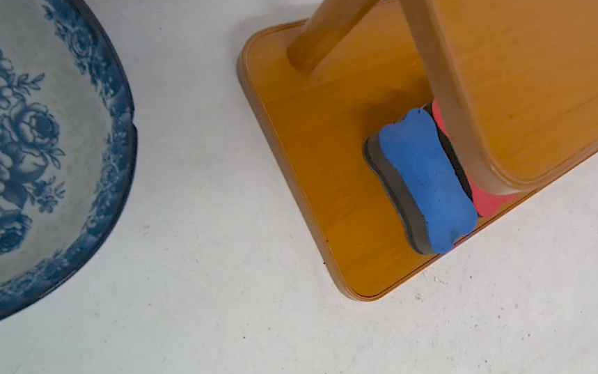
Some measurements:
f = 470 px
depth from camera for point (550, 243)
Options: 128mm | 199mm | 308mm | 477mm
308mm
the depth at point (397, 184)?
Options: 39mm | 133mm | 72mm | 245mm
245mm
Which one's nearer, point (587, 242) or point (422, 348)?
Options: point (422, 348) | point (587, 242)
point (422, 348)
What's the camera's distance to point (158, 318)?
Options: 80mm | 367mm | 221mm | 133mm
221mm
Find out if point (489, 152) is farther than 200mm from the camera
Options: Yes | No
No
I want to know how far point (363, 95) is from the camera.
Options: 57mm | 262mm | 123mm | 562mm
262mm
